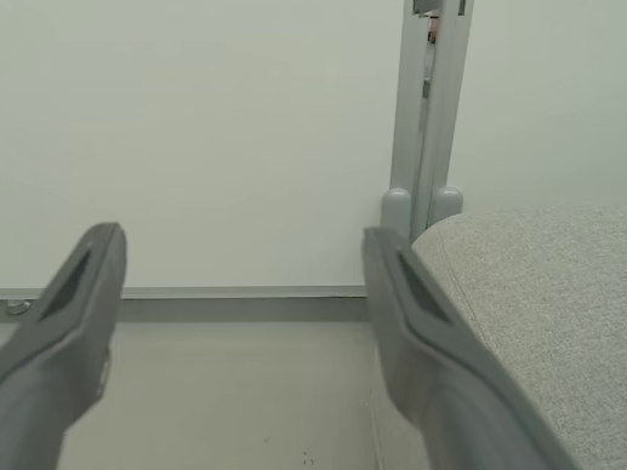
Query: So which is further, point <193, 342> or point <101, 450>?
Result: point <193, 342>
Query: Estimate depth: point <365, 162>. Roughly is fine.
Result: 81 cm
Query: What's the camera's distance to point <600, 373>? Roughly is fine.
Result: 36 cm
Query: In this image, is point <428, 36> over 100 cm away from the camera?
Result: nope
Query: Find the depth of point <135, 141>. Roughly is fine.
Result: 76 cm
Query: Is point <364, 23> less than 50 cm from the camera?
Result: nope
